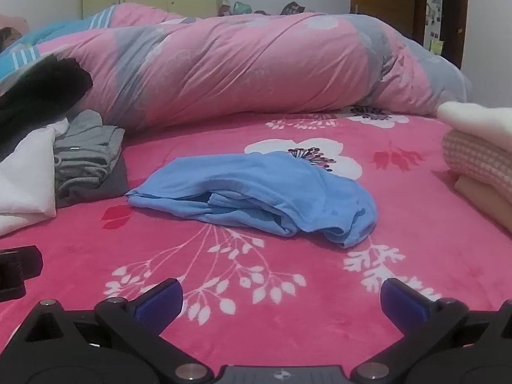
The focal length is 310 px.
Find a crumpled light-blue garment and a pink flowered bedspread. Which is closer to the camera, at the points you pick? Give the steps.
Crumpled light-blue garment: at (260, 196), depth: about 36.9 cm
Pink flowered bedspread: at (327, 288), depth: about 30.3 cm
Compare the depths: 30.3 < 36.9
Answer: pink flowered bedspread
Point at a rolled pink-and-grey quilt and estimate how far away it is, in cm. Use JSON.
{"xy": [244, 62], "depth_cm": 63.7}
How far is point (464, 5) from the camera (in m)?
1.483
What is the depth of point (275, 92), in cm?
70.4
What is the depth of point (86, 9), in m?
1.580
